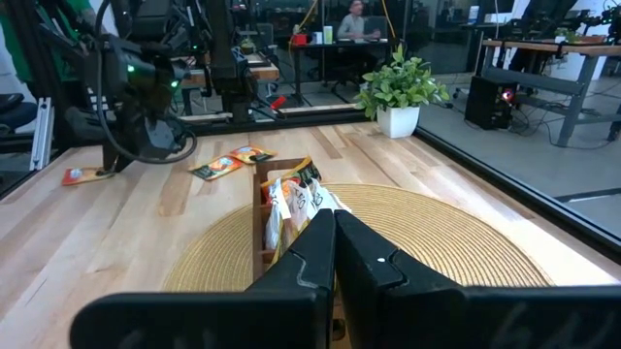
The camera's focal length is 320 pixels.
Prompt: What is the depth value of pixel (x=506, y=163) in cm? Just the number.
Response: 235

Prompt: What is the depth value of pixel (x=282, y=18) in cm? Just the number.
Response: 330

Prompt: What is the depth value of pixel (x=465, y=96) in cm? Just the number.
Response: 384

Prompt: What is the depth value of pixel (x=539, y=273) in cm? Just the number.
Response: 30

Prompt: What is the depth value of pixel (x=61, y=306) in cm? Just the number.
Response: 28

